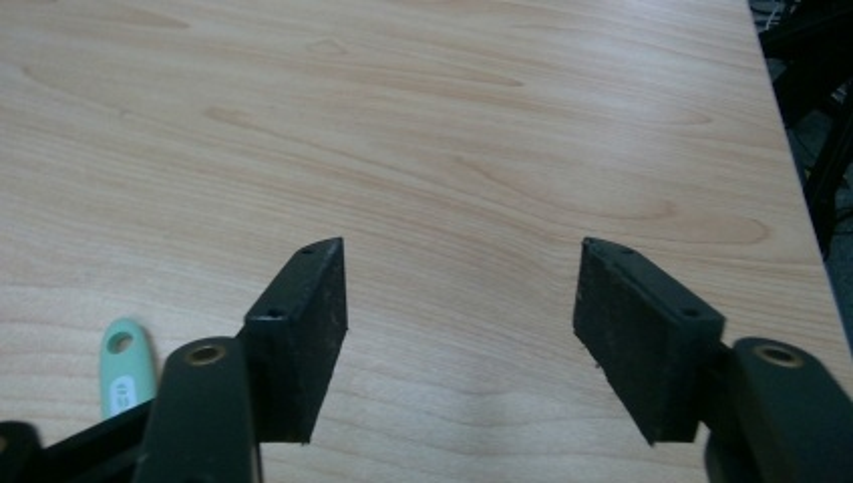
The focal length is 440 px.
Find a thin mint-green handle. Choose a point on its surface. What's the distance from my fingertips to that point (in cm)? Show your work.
Where the fingertips would meet: pixel (460, 266), depth ~ 11.2 cm
Thin mint-green handle: pixel (129, 379), depth ~ 13.8 cm
Forward = object depth - fingertip depth = 13.8 - 11.2 = 2.6 cm
Right of the fingertips ~ -10.3 cm
Down from the fingertips ~ 3.7 cm
Distance = sqrt(forward**2 + right**2 + down**2) = sqrt(2.6**2 + (-10.3)**2 + 3.7**2) = 11.2 cm
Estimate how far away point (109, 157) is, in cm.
18.4
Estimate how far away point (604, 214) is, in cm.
18.7
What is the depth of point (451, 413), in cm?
14.3
